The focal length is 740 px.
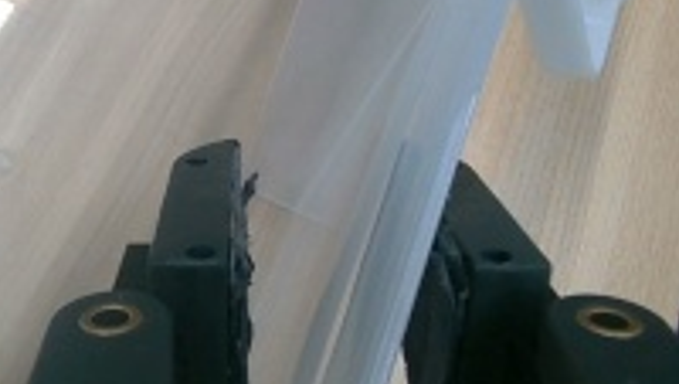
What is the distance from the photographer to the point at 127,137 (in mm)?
178

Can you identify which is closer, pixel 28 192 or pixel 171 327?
pixel 171 327

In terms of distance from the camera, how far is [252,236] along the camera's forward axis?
0.179 meters

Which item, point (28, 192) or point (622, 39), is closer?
point (28, 192)

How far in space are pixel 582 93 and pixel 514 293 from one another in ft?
0.495

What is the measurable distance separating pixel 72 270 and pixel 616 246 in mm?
139

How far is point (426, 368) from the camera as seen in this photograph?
0.091 m

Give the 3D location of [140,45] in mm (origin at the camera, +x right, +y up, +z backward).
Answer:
(-52, 38, -188)

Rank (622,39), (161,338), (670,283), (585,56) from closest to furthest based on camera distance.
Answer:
(161,338) → (585,56) → (670,283) → (622,39)

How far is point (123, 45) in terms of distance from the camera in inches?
7.36

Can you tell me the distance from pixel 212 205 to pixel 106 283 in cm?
8.1

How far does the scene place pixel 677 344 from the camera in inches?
2.94

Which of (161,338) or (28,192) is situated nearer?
(161,338)

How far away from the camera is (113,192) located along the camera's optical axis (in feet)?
0.564

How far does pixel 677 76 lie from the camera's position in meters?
0.231

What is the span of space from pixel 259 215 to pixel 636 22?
134 mm

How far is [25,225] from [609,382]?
0.136 metres

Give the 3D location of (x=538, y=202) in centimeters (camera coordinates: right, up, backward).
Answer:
(5.2, -0.3, -20.2)

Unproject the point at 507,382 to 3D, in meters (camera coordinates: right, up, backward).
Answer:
(0.019, -0.022, -0.085)

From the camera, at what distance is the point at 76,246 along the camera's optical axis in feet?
0.540

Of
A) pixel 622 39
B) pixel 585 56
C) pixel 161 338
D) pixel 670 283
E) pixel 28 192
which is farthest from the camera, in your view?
pixel 622 39

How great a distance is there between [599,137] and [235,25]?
0.347 feet

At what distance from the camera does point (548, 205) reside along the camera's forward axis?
0.663 ft
